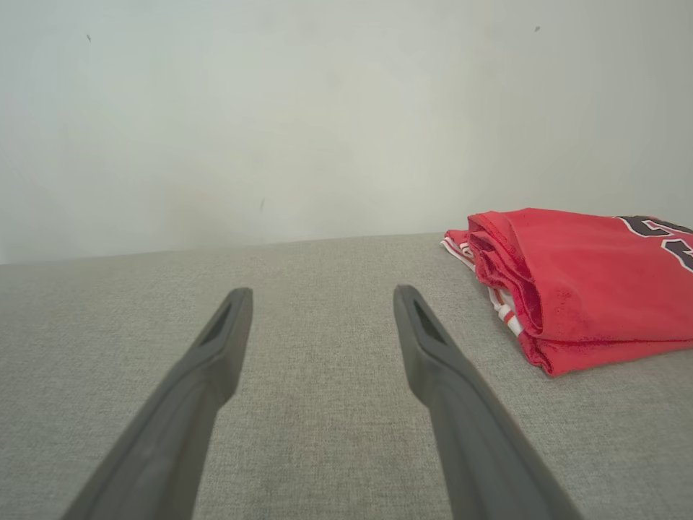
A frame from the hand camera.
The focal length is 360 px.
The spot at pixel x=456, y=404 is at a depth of 7.0 centimeters.
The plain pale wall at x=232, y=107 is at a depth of 49.1 centimeters.
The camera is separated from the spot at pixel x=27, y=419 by 18.2 centimeters.
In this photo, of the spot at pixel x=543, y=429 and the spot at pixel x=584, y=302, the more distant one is the spot at pixel x=584, y=302.
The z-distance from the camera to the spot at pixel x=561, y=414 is 17.5 centimeters.
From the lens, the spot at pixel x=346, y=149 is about 51.5 centimeters away.
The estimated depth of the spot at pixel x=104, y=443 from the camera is 16.9 centimeters.
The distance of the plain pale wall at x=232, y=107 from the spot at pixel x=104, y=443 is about 44.4 centimeters.
